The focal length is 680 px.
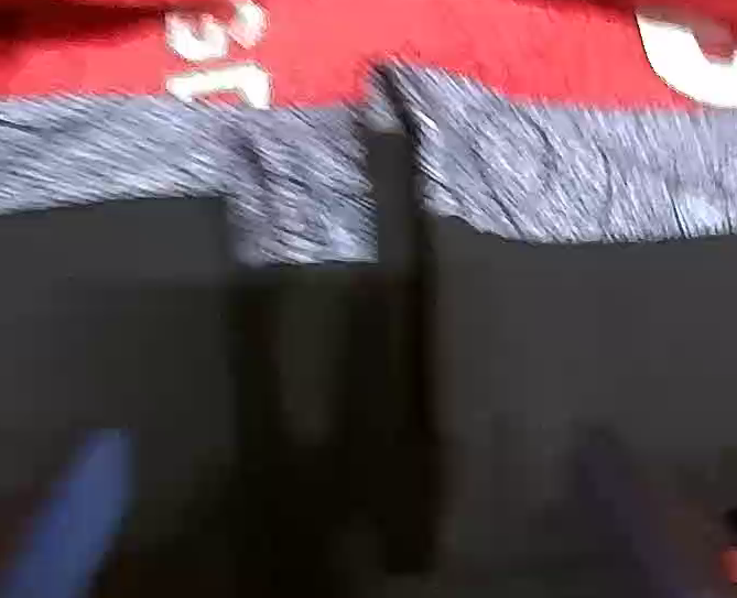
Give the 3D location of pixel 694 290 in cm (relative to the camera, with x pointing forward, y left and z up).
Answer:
(19.5, -10.2, 0.1)

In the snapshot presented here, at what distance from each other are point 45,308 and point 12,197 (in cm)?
3.1

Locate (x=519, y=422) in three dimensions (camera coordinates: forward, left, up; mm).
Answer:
(167, -38, -31)

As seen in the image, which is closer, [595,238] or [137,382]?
[137,382]

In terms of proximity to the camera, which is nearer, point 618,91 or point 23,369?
point 23,369

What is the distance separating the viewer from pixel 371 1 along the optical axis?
7.83 inches

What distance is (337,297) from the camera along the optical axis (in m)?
0.17

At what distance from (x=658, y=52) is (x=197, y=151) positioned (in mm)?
180

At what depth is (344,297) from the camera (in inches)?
6.57

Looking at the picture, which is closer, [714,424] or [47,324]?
[47,324]

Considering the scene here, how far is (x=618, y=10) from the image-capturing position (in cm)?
23.5

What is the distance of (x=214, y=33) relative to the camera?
0.616 ft

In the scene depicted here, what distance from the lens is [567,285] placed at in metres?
0.18

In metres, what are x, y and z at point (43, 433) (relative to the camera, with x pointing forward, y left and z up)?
(0.136, 0.071, -0.031)

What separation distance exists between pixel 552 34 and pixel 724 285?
0.10m

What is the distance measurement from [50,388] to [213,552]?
5.1 centimetres

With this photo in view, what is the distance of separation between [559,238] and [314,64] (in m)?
0.09

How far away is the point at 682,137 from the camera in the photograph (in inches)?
8.42

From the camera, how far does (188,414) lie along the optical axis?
0.15m

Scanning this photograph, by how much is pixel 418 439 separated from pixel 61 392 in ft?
0.27

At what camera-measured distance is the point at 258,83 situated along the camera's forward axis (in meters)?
0.18
